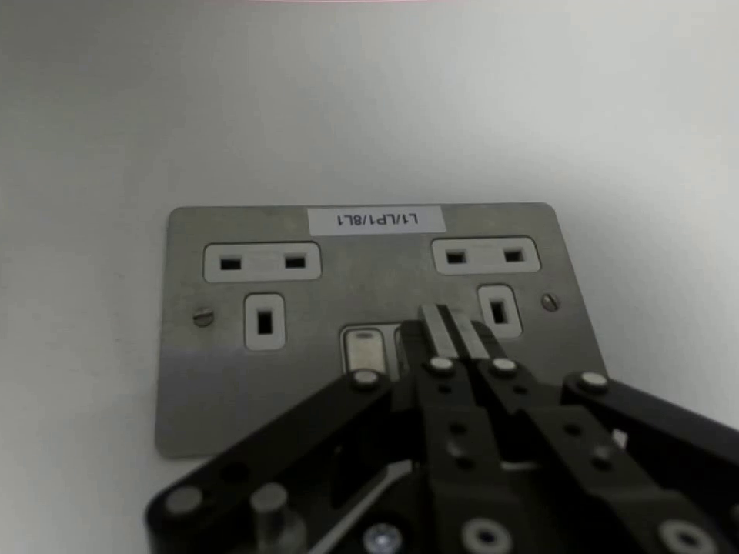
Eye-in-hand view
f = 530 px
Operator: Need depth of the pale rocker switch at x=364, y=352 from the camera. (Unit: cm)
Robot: I'd say 17.3 centimetres.
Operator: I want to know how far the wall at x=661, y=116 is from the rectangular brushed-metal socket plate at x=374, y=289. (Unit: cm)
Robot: They're about 16.3 centimetres apart.
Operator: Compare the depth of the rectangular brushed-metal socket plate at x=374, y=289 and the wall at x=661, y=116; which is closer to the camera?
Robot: The rectangular brushed-metal socket plate is closest.
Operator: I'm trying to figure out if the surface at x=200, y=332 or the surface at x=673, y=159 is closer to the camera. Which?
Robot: It's the surface at x=200, y=332.
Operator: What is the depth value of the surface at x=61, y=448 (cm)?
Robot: Roughly 14.6 centimetres from the viewpoint.
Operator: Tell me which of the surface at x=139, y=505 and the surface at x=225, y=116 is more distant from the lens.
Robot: Farther: the surface at x=225, y=116
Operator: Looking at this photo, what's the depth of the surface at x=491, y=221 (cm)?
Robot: I'd estimate 20.5 centimetres.
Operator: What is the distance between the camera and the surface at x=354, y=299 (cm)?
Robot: Estimated at 18.1 centimetres.
